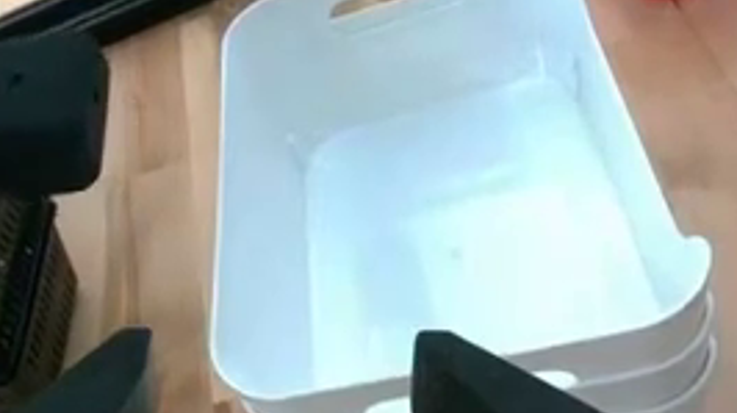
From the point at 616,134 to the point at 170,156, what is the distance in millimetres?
277

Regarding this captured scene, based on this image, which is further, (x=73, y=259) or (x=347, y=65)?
(x=73, y=259)

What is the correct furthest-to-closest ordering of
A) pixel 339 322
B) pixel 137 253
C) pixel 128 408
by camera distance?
1. pixel 137 253
2. pixel 339 322
3. pixel 128 408

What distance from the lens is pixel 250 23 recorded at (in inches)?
14.94

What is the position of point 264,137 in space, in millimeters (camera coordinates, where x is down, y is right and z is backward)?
(-29, -45, -380)

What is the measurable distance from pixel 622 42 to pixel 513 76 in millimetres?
86

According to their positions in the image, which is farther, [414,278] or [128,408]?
[414,278]

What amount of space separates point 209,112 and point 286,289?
22.4 cm

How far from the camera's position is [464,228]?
1.343 ft

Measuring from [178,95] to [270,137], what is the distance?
19.9 centimetres

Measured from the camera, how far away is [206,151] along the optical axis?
0.52 meters

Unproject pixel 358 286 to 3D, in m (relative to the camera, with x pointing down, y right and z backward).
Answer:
(0.035, -0.006, -0.401)

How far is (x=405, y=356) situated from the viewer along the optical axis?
382 mm

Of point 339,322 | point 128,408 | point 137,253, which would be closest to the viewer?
point 128,408

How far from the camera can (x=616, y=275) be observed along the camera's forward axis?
37.4 centimetres

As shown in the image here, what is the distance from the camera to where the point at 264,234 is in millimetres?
343

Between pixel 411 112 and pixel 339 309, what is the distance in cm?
10.2

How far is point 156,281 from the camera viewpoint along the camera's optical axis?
46.8cm

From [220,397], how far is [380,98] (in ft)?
0.52

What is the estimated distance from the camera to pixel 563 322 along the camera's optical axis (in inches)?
14.48

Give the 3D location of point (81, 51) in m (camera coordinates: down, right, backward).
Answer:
(-0.054, -0.100, -0.302)

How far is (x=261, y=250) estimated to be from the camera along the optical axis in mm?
333
